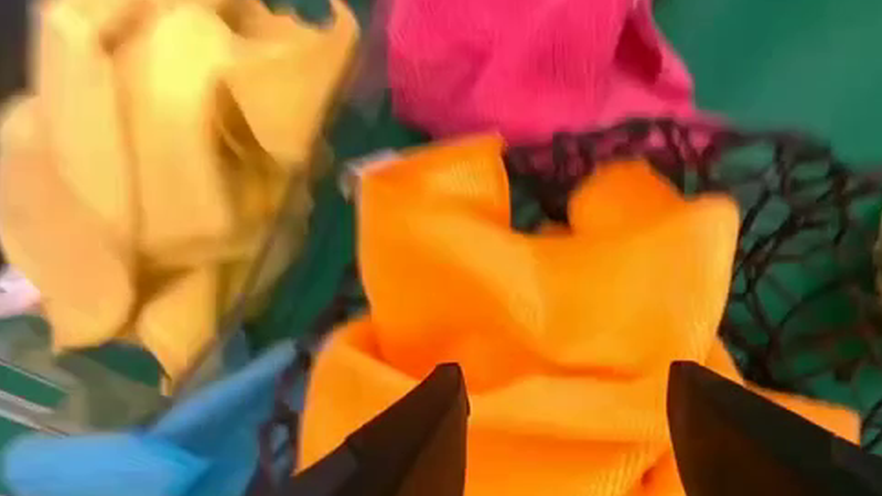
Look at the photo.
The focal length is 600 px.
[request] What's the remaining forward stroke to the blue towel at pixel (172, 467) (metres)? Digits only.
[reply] 0.070
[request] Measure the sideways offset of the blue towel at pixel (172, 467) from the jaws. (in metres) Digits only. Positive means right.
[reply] -0.123
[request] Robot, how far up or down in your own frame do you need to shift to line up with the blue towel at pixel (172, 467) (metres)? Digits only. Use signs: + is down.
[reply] 0.066
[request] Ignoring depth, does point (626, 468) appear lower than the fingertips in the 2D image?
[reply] yes
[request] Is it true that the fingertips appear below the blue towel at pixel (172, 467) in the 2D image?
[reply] no
